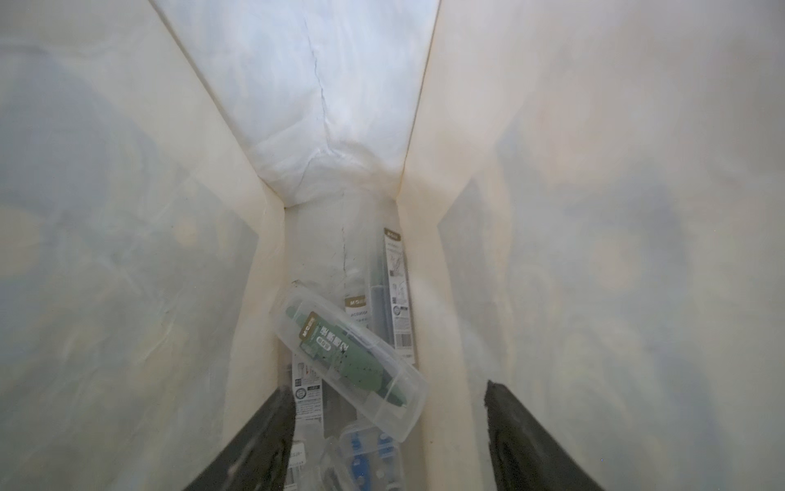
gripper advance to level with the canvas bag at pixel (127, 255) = 2.9 centimeters
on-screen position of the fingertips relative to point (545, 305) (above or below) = below
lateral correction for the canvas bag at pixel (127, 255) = left
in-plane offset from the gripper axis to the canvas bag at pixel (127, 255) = left by 9.9 centimeters, then up by 3.8 centimeters
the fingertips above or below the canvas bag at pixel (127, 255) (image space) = below
